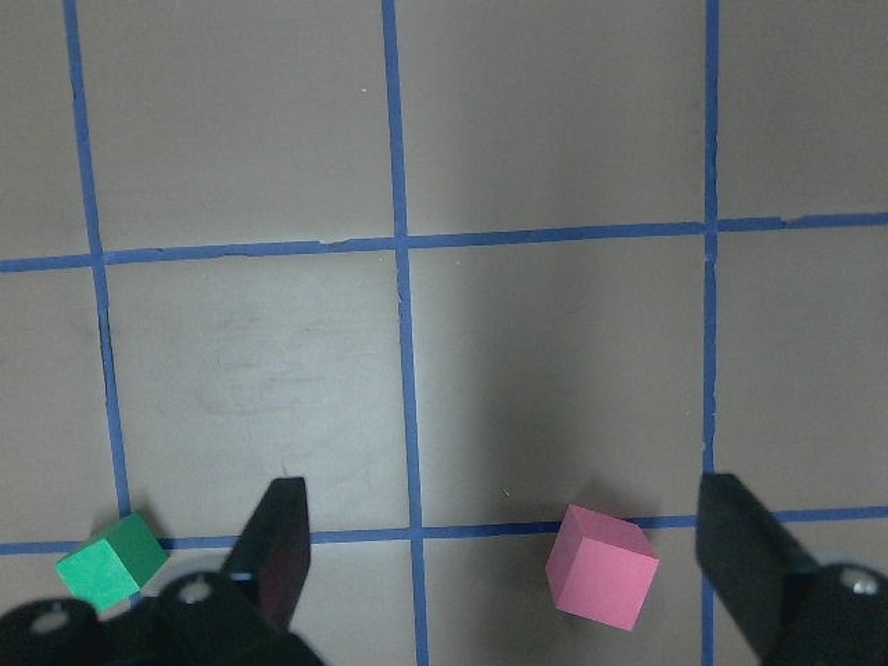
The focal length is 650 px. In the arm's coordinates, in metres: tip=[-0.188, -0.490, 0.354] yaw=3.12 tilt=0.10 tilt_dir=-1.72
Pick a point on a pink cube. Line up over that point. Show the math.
Pink cube: pixel (600, 576)
Spot straight below the gripper: (474, 331)
Gap right in the picture ≈ 0.088 m
Gap up in the picture ≈ -0.173 m
Picture right, in the arm's axes = (cos(yaw), sin(yaw)) = (cos(3.12), sin(3.12)) = (-1.000, 0.022)
Picture up, in the arm's axes = (-sin(yaw), cos(yaw)) = (-0.022, -1.000)
Move = gap right × picture right + gap up × picture up = 0.088 × (-1.000, 0.022) + (-0.173) × (-0.022, -1.000) = (-0.084, 0.175) m
New position = tip + move = (-0.188, -0.490) + (-0.084, 0.175) = (-0.272, -0.315) m
Distance to move = √((-0.084)² + 0.175²) = 0.194 m
Lined up to begin with (within 0.02 m)? 0.194 ≥ 0.02, so no
